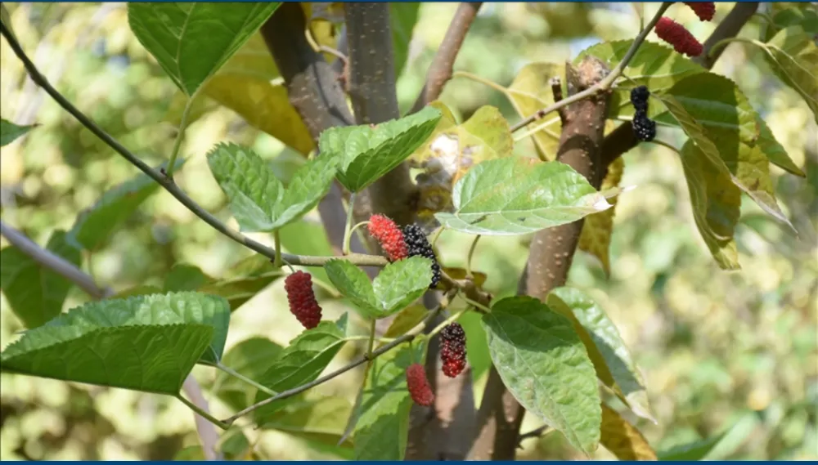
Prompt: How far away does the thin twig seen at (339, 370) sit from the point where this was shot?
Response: Roughly 45.0 cm

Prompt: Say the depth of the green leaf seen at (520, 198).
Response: Roughly 45.6 cm

